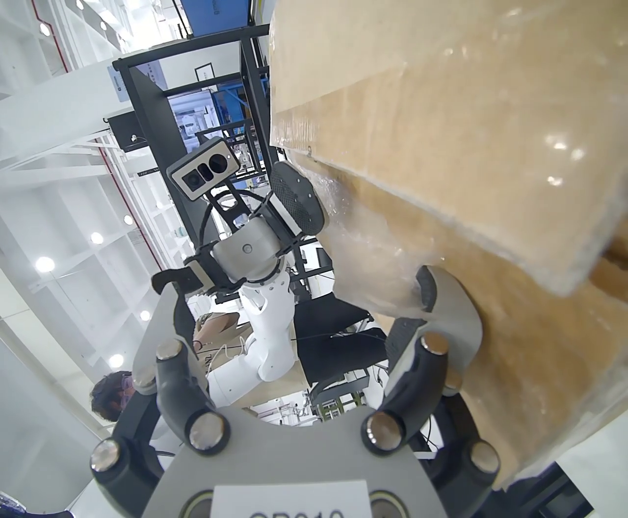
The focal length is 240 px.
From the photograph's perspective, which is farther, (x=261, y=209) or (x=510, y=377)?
(x=261, y=209)

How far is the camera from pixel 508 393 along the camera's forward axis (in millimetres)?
77

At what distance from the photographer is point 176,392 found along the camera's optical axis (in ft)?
0.22

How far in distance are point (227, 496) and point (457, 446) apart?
6.4 cm

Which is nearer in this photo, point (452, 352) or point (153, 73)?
point (452, 352)

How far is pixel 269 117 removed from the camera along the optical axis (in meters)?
0.66

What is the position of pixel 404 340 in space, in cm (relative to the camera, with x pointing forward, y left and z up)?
(8.4, -3.4, -2.7)

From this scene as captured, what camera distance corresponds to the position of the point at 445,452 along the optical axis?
0.07 meters

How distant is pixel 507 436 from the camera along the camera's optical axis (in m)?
0.08

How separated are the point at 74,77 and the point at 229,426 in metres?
4.83

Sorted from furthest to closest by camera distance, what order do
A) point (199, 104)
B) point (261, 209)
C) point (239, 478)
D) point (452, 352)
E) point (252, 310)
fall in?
1. point (199, 104)
2. point (252, 310)
3. point (261, 209)
4. point (452, 352)
5. point (239, 478)

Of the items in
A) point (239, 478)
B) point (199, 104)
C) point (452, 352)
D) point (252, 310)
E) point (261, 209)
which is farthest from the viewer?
point (199, 104)

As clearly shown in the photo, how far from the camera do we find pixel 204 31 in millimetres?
2687

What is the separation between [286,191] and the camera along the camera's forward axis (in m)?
0.17

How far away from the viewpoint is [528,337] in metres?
0.07

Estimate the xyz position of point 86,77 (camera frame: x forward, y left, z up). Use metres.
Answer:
(2.820, 2.959, 2.543)

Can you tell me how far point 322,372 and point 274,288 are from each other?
0.62 metres

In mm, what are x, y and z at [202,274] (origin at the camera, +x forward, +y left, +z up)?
(190, 83, -9)

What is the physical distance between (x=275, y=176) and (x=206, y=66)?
12.308 feet

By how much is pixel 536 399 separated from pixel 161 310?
0.14 metres

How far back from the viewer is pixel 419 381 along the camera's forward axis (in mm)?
67

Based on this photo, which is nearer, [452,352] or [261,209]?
[452,352]

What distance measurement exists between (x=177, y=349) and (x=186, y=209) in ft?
2.48
